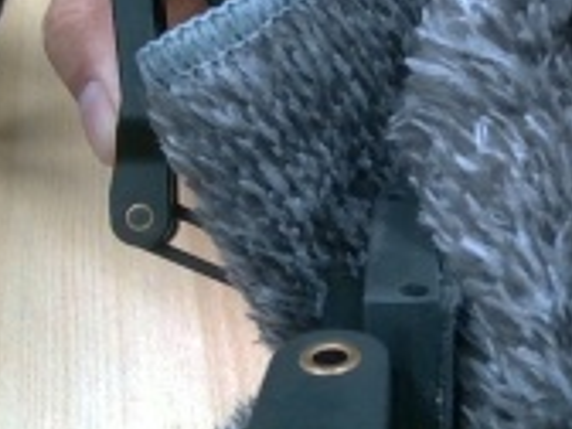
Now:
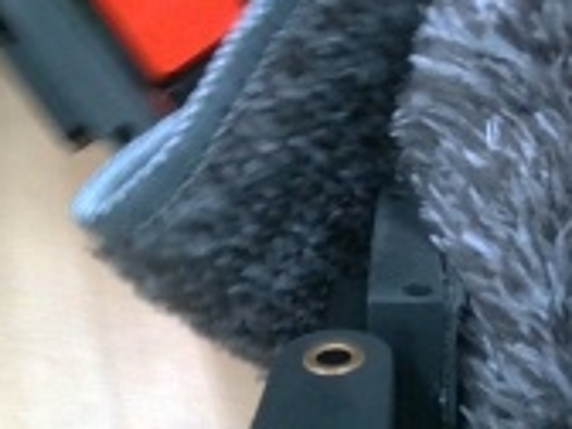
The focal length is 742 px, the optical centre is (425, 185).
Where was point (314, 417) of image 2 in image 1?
on the gripper
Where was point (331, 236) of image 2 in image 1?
moved
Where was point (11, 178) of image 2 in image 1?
hidden
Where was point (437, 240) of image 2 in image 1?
moved
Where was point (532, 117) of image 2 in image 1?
moved
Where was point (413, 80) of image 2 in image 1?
moved
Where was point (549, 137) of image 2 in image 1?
moved
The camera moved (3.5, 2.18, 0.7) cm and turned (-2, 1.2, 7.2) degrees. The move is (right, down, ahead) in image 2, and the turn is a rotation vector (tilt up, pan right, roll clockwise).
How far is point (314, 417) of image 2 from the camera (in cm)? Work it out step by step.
In image 1: it moves with the camera, so can't triangulate
Depth by eye ≈ 6.2 cm
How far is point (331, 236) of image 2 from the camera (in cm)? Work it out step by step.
In image 1: it moved, so can't triangulate
Depth by eye ≈ 9.6 cm
